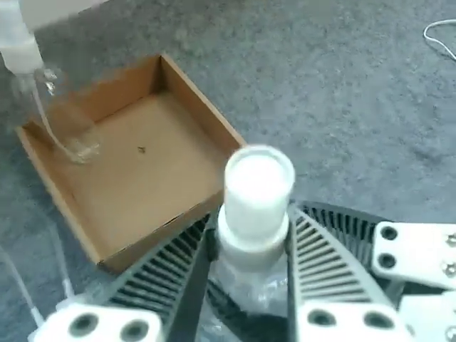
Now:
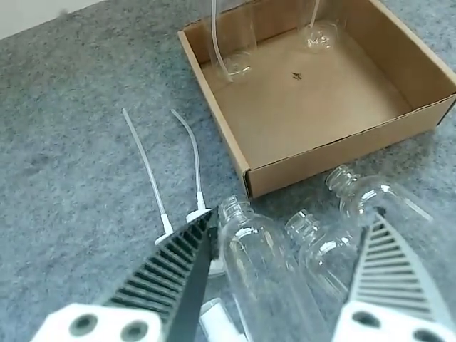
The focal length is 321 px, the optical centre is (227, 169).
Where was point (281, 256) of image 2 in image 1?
hidden
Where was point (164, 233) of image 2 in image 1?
[37, 326]
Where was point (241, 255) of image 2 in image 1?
hidden
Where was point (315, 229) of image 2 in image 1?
hidden
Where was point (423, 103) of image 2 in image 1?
hidden
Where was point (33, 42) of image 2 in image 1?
out of view
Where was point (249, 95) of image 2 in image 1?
[102, 172]
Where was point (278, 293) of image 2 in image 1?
out of view
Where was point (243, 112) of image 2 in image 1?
[98, 191]
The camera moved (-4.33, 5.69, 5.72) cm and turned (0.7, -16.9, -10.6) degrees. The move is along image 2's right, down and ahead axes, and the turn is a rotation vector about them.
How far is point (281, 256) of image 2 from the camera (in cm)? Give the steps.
Same point in image 1: hidden, so can't triangulate
Estimated depth: about 20.8 cm
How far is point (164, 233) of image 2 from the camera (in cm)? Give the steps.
Same point in image 1: (37, 326)
Lens distortion: small
Without the rotation = (37, 326) rotated by (-0.7, 16.9, 10.6) degrees = (126, 286)
Parallax in y = 286 - 233 = 53 px
Pixels from centre = 286 - 169 = 117 px
Depth = (focal length * move down - pixels from centre * move ahead) / parallax = (321 * 5.69 - 117 * 5.72) / 53 = (1826.49 - 669.24) / 53 = 1157.25 / 53 = 21.8 cm
